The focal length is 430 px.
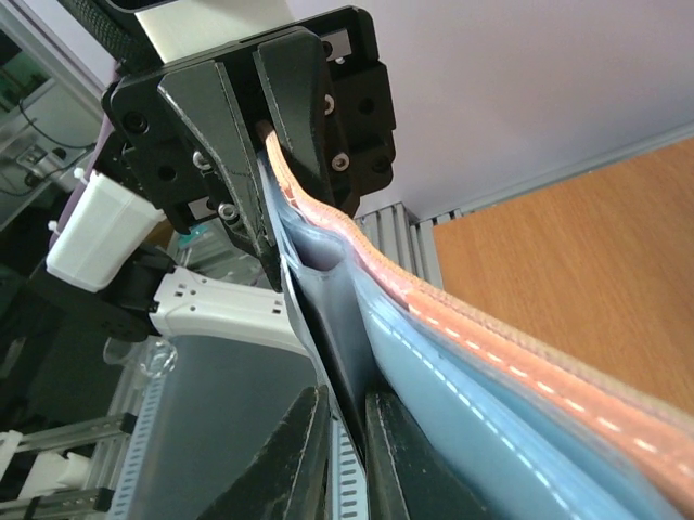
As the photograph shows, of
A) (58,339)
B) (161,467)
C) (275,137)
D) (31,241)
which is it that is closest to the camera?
(275,137)

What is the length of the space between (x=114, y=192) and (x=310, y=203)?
10.85 inches

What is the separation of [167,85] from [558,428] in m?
0.133

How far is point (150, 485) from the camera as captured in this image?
619 millimetres

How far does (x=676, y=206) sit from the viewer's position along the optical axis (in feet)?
1.672

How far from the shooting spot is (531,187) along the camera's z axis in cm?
65.5

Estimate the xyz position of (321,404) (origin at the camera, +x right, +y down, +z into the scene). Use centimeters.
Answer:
(-0.4, 2.9, 8.3)

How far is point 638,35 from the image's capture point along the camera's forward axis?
527 mm

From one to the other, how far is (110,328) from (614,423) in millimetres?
461

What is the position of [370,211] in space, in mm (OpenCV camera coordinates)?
(47, -80, 759)

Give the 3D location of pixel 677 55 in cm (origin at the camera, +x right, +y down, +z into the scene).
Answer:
(43.0, -26.0, 54.5)

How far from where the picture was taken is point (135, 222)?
32.8 cm

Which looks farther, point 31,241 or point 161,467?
point 31,241

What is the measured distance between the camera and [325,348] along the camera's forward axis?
8.4cm

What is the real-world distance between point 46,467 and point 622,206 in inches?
37.94

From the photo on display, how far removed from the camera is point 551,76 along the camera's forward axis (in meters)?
0.565

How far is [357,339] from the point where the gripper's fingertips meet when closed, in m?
0.021

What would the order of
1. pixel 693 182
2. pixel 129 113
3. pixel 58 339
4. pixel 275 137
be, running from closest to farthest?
pixel 275 137 < pixel 129 113 < pixel 693 182 < pixel 58 339

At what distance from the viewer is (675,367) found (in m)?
0.412

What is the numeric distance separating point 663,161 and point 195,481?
764 mm

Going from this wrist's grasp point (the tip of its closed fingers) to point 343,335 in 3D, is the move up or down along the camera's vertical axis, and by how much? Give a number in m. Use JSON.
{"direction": "up", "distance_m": 0.019}

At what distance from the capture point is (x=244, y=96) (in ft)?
0.466

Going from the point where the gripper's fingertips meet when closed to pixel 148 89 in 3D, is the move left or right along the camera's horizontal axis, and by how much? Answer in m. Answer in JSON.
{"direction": "left", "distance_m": 0.064}

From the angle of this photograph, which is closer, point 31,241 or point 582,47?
point 582,47

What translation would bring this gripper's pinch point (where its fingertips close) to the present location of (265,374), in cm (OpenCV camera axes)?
(-12.0, 14.4, 55.0)

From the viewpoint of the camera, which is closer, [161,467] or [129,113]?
[129,113]

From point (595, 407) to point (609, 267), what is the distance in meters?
0.525
